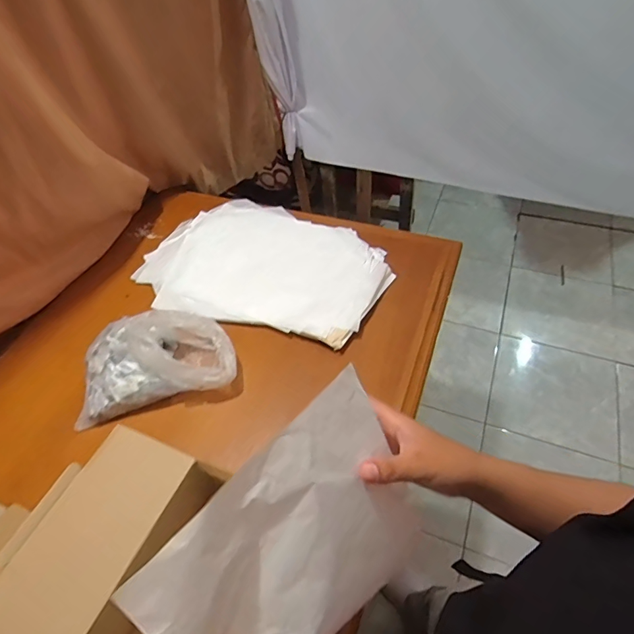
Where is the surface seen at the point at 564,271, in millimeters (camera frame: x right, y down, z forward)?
(1098, -200, 1915)

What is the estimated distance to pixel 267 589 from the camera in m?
0.289

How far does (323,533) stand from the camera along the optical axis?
31.1cm

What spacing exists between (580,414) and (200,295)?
4.427 feet

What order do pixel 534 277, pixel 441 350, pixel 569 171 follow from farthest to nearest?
1. pixel 534 277
2. pixel 441 350
3. pixel 569 171

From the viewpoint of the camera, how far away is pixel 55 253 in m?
0.867

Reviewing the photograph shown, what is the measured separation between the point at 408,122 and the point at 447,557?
4.011 feet

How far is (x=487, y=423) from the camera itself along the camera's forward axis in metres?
1.480

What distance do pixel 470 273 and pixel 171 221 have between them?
4.379 ft

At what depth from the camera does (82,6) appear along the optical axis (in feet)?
2.571

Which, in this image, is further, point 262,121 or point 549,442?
point 549,442

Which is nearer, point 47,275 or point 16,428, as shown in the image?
point 16,428

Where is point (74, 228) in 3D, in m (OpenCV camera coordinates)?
(-0.488, -0.179, 0.870)

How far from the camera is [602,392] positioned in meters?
1.516

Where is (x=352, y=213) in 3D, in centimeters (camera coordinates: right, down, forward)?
(16.1, -47.5, 197.6)

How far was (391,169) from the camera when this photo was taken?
1.337 metres

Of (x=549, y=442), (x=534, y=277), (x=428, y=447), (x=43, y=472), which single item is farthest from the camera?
(x=534, y=277)

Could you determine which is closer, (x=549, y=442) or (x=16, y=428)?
(x=16, y=428)

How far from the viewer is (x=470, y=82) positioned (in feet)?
3.592

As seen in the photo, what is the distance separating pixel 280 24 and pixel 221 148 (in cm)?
35.3

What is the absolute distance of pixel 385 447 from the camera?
1.199ft

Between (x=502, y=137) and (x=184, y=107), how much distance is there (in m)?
0.806

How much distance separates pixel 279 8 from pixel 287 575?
1149 millimetres
